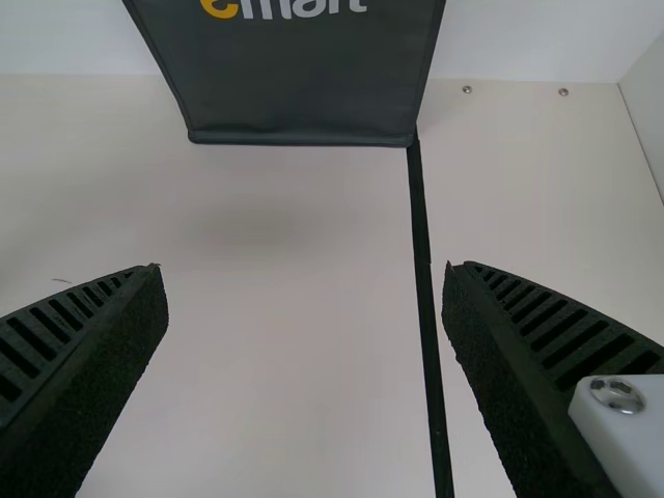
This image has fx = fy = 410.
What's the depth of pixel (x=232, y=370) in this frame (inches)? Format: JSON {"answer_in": 16.3}
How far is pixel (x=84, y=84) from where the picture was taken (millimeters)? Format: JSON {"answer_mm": 578}
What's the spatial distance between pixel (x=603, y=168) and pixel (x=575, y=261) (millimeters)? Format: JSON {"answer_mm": 149}
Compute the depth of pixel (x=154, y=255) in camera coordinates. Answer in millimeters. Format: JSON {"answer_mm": 466}
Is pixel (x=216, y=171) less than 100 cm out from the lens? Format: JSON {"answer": true}
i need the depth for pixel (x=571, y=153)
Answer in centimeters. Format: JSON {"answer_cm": 53.3}
